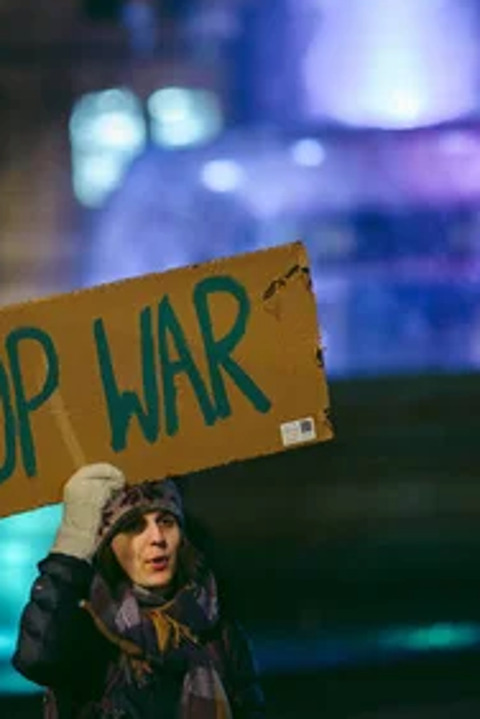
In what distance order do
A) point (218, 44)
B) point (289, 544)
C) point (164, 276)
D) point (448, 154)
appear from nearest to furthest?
point (164, 276), point (289, 544), point (448, 154), point (218, 44)

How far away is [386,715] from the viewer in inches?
461

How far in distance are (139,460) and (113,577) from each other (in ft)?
1.14

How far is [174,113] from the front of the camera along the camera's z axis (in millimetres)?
57586

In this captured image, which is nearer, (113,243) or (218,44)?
(113,243)

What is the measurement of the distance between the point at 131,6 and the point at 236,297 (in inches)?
2075

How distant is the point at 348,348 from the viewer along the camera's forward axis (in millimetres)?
30948

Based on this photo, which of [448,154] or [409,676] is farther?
[448,154]

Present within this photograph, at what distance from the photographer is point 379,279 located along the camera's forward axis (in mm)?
31030

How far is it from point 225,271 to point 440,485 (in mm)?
13260

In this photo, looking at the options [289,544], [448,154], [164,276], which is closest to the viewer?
[164,276]

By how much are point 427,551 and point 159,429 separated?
1312 centimetres

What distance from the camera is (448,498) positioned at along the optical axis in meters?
18.7

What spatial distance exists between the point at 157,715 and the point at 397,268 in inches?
1026

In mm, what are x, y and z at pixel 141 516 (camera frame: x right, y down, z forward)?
(-171, 273, 5204)

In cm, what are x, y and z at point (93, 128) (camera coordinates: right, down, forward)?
(-284, -448, 5766)

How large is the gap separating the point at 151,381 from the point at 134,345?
0.25 feet

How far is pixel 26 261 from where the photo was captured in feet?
188

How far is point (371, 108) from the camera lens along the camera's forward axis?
55626 mm

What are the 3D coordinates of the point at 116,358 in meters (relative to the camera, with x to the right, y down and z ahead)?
(-0.23, 0.00, 5.56)

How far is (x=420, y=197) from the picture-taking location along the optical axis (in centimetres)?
3036

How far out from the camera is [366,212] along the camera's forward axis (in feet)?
101

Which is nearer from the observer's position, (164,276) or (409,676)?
(164,276)
